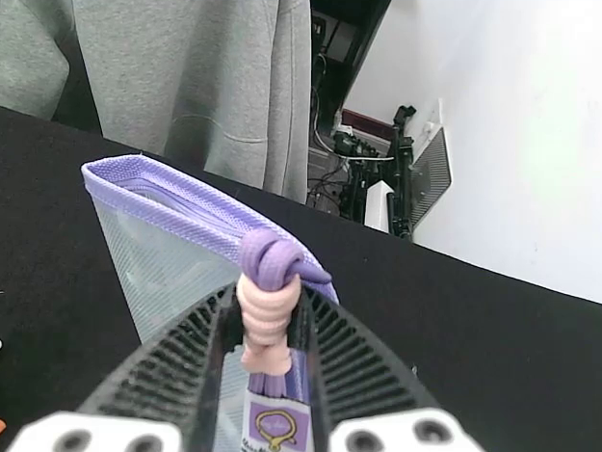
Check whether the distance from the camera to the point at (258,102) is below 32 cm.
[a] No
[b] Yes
a
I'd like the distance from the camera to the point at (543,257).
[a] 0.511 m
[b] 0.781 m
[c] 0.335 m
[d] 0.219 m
b
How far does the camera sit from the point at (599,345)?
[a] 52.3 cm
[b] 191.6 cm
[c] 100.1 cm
a
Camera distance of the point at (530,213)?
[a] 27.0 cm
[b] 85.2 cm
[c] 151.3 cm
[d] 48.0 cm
b
